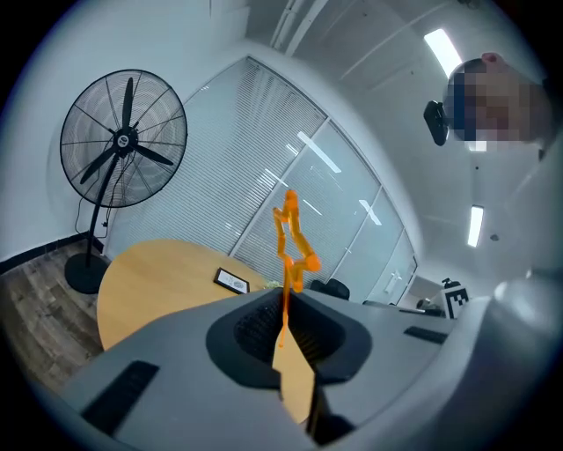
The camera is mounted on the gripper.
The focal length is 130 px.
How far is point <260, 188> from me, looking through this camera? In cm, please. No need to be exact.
105 centimetres
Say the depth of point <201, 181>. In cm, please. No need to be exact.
89 centimetres
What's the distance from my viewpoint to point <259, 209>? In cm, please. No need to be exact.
107 centimetres
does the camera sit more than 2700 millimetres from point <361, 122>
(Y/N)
N
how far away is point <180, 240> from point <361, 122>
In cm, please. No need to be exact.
214 centimetres
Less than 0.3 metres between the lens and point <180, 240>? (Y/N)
N
